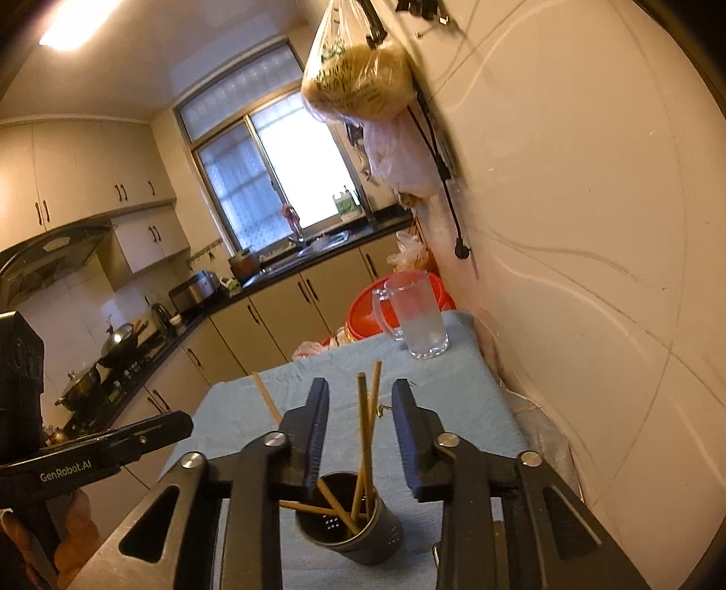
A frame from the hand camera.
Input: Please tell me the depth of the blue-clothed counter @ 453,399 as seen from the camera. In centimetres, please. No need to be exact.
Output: 39
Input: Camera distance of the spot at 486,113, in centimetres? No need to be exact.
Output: 27
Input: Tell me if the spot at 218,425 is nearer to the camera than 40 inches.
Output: Yes.
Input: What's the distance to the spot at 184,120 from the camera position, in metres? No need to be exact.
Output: 1.67
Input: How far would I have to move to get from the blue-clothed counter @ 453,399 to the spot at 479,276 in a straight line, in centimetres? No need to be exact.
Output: 39
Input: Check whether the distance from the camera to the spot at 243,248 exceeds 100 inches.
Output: No.
